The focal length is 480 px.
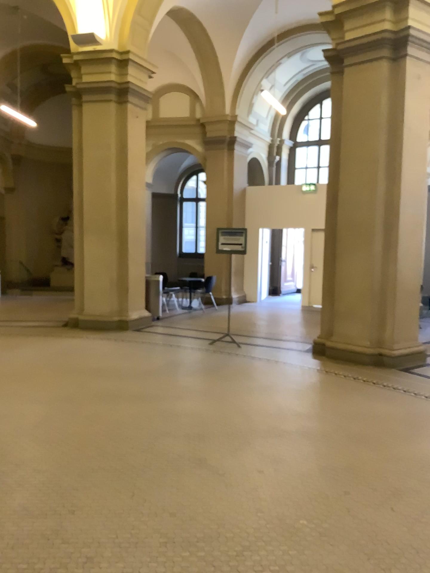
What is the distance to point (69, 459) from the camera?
343 cm

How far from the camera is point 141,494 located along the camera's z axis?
9.78ft

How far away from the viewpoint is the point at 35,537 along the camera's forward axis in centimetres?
254

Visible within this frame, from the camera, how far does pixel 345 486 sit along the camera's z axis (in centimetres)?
315

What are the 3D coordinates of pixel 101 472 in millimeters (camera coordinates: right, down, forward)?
(-764, 1296, 3248)

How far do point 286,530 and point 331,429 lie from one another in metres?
1.55

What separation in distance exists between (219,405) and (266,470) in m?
1.31

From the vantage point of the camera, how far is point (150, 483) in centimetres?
312

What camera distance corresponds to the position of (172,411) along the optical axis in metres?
4.39

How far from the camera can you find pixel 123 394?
190 inches

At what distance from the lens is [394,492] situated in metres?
3.08

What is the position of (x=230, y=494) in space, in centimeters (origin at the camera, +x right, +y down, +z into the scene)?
(10, 134, 301)

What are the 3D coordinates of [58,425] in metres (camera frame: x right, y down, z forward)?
(-1.30, 1.21, 4.02)

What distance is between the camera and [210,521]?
2.72 m
